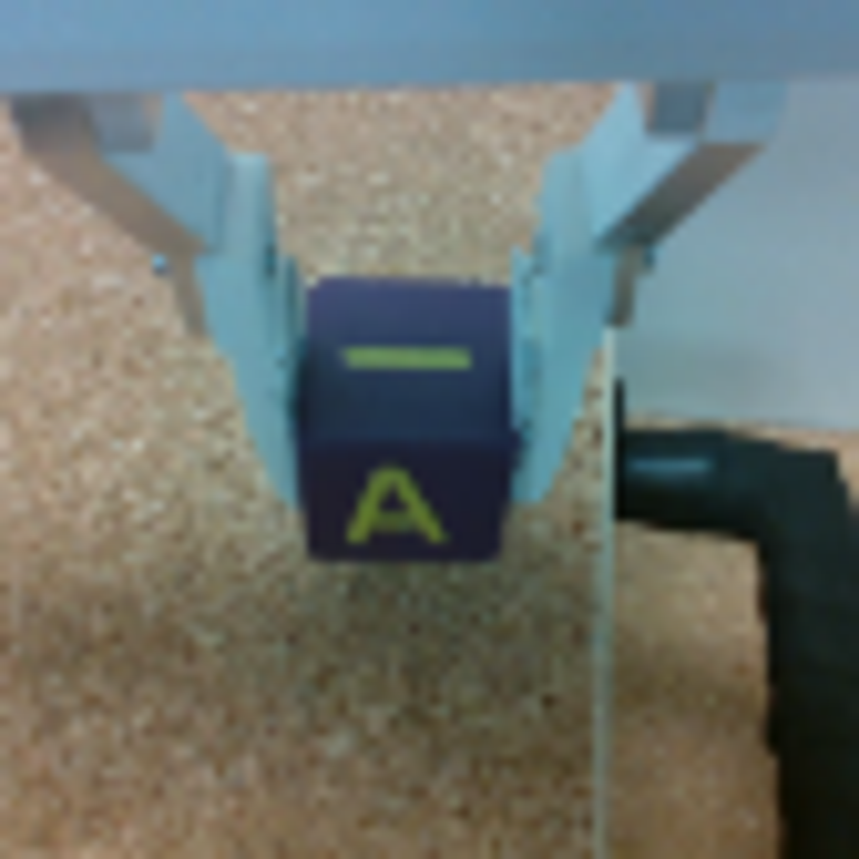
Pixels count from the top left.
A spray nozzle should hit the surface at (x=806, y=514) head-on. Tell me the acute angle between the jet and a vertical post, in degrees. 12
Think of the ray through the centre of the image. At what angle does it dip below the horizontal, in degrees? 48
